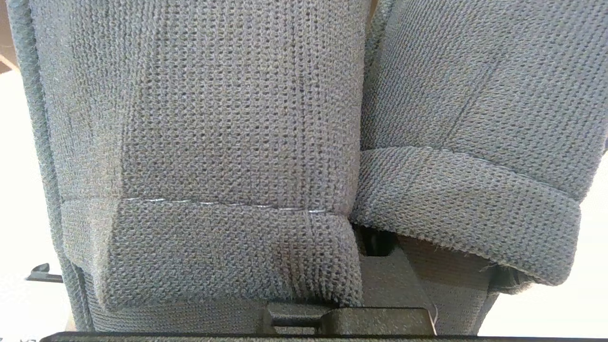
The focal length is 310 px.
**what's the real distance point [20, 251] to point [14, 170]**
~0.185 metres

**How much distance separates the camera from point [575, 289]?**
~0.628 metres

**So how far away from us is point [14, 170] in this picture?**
~0.676 metres

